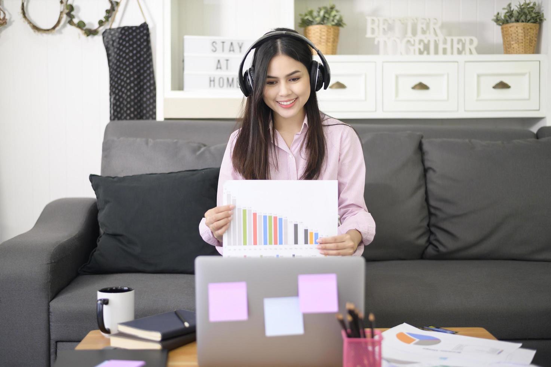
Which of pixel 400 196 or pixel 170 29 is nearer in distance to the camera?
pixel 400 196

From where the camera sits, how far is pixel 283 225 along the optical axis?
112 centimetres

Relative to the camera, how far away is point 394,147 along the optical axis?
6.29 feet

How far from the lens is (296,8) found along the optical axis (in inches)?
102

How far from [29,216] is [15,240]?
1.19 m

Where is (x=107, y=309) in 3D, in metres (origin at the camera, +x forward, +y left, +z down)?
(1.04, 0.35, 0.26)

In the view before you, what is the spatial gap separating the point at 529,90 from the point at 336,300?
2007 millimetres

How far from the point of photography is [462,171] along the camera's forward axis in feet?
6.09

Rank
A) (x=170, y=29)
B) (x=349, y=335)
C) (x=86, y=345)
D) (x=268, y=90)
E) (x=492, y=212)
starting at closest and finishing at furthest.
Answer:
(x=349, y=335) → (x=86, y=345) → (x=268, y=90) → (x=492, y=212) → (x=170, y=29)

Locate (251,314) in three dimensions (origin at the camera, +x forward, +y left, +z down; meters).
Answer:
(0.81, 0.04, 0.21)

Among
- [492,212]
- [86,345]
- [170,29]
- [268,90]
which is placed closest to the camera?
[86,345]

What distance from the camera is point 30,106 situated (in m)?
2.62

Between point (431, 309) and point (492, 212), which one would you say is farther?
point (492, 212)

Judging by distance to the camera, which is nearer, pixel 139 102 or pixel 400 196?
pixel 400 196

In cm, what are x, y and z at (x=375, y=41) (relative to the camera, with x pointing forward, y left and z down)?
(242, -48, -68)

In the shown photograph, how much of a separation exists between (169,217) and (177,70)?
3.59 feet

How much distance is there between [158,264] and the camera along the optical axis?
167 centimetres

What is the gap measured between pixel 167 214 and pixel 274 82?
585mm

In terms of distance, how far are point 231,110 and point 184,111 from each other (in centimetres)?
22

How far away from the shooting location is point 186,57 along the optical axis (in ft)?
7.77

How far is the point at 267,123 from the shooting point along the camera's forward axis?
1.56 metres

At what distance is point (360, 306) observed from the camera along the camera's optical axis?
81cm

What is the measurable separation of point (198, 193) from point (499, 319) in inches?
39.4
